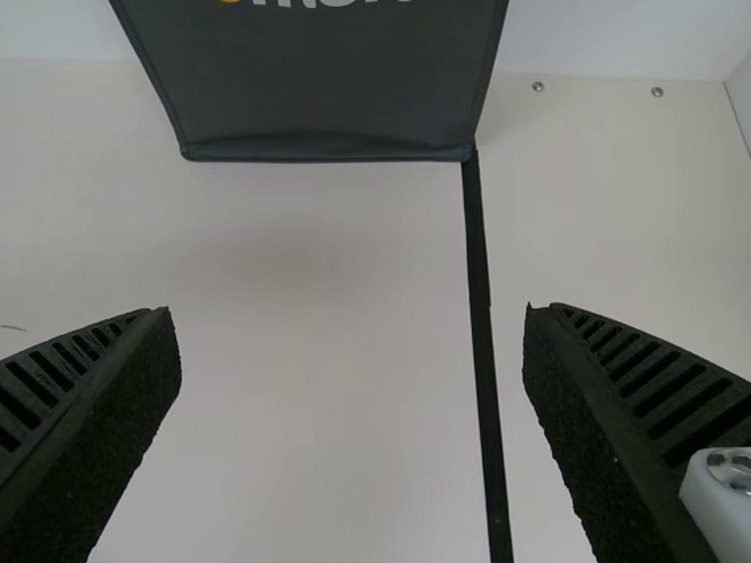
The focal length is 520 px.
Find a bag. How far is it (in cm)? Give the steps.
Position in the image: (274, 66)
Edge pixels: (144, 66), (492, 66)
Apparent span = 492 − 144 = 348 px
True span ≈ 28.9 cm
Distance from the camera = focal length × true span ÷ apparent span = 520 × 28.9 ÷ 348 = 43.2 cm
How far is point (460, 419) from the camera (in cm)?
42.6
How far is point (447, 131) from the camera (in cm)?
50.3
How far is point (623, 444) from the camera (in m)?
0.074
